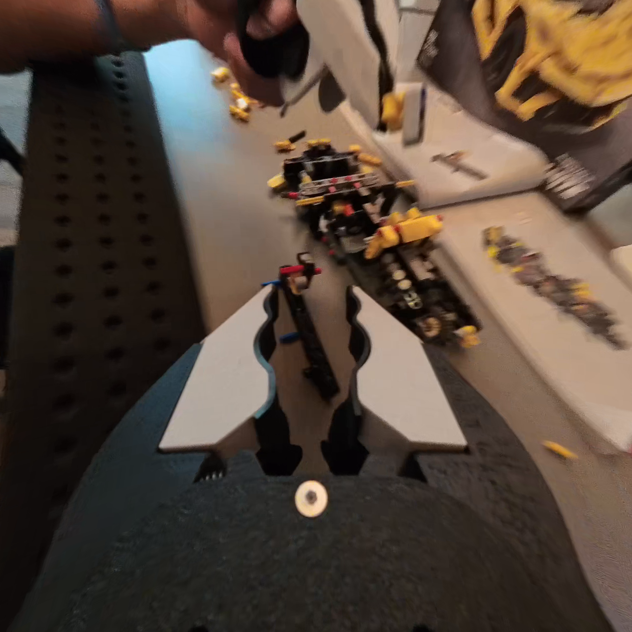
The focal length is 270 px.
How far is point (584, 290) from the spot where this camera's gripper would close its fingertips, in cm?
31.2

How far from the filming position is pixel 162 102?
305mm

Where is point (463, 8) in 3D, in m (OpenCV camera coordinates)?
(0.215, -0.447, 0.385)

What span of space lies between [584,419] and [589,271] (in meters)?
0.183

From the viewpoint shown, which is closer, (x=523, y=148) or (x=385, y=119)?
(x=385, y=119)

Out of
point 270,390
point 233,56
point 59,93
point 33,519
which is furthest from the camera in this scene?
point 59,93

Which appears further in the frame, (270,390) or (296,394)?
(296,394)

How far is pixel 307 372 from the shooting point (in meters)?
0.179

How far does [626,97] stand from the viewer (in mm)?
270

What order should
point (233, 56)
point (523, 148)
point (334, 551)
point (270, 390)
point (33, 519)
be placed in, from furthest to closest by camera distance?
point (523, 148) > point (233, 56) > point (33, 519) > point (270, 390) > point (334, 551)

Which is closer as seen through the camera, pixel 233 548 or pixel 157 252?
pixel 233 548

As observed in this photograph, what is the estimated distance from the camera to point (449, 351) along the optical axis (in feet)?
0.727

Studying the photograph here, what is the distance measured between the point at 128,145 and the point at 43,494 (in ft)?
0.856

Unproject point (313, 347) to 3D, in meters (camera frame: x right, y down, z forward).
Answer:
(-0.002, 0.021, 0.181)

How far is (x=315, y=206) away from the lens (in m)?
0.228

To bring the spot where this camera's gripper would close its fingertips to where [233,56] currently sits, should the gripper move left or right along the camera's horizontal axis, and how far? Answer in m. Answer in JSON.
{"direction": "left", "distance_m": 0.054}

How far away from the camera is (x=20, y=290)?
0.157 meters

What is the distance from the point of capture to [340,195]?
0.748ft

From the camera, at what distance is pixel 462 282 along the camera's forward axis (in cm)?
26.0

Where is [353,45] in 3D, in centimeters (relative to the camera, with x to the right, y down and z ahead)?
(1.7, -12.3, 12.0)

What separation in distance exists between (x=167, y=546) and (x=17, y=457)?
14.2cm

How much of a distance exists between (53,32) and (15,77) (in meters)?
0.743

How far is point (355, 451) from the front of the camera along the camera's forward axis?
0.572ft

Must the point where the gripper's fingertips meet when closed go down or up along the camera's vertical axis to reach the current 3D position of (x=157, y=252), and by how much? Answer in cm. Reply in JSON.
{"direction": "up", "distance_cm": 3.2}

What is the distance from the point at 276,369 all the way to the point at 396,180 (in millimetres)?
259

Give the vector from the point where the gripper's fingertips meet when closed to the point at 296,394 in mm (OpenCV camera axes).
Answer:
(-13, 70, 34)

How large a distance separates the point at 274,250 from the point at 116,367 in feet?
0.482
